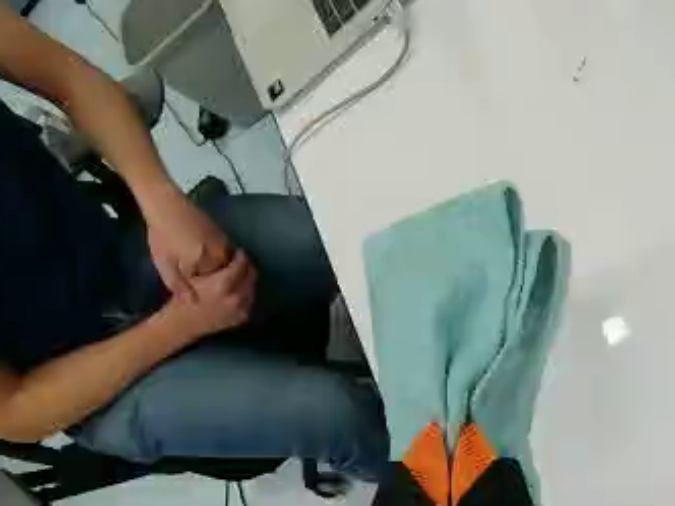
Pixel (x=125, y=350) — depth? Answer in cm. Pixel (x=125, y=350) sits about 74 centimeters away.
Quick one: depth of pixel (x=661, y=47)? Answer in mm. Maybe 357 millimeters.
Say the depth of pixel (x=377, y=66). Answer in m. Maybe 0.52 meters.
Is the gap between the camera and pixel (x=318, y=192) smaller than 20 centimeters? no
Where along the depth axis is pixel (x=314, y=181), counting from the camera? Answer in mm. It's roughly 517 millimeters from the lens.
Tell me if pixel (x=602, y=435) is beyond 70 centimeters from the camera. no
